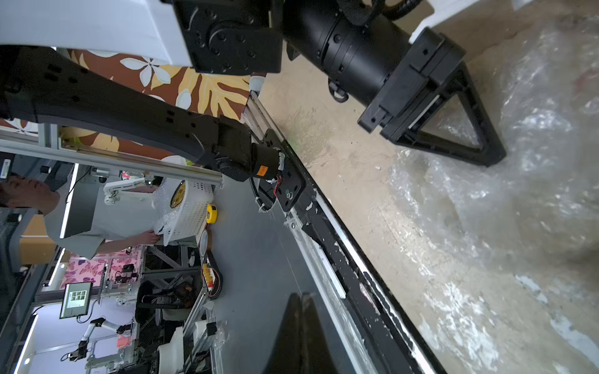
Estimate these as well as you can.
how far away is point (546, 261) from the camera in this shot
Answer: Maybe 149 millimetres.
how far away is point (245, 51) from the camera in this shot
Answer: Maybe 162 millimetres.
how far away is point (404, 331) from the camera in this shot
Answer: Maybe 217 millimetres.
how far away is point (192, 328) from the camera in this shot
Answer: Maybe 711 millimetres.
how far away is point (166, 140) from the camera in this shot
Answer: Maybe 278 millimetres.
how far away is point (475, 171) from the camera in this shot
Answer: Maybe 185 millimetres.
